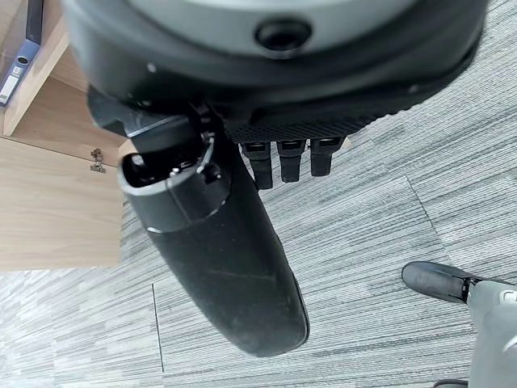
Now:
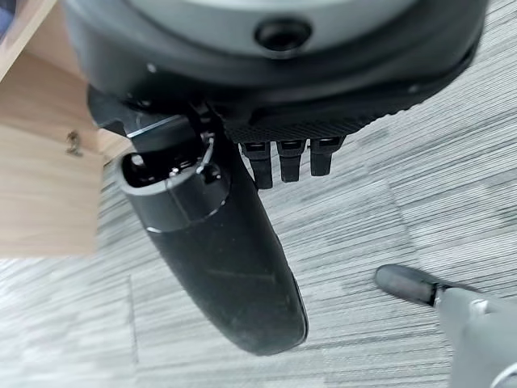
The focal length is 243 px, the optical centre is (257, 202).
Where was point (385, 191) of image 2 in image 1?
[407, 188]
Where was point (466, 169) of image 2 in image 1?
[490, 161]
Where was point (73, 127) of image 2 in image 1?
[96, 145]
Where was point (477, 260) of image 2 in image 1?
[510, 254]
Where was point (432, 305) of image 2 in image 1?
[465, 301]
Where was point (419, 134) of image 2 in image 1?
[439, 128]
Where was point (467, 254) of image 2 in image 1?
[499, 248]
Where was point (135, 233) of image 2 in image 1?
hidden
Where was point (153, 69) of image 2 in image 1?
on the gripper
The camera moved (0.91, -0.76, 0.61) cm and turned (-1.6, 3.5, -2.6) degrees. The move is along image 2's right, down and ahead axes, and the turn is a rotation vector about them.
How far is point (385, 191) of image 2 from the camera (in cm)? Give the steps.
Same point in image 1: (407, 188)
Lens distortion: small
Corrected for the turn = (407, 188) rotated by (1.6, -3.5, 2.6) degrees = (388, 188)
Parallax in x = 388 - 385 = 3 px, too small to triangulate
Depth by eye: about 54.4 cm
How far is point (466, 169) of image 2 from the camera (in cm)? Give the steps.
Same point in image 1: (490, 161)
Lens distortion: small
Corrected for the turn = (490, 161) rotated by (1.6, -3.5, 2.6) degrees = (466, 166)
Parallax in y = 166 - 169 = -3 px, too small to triangulate
Depth by eye: about 47.6 cm
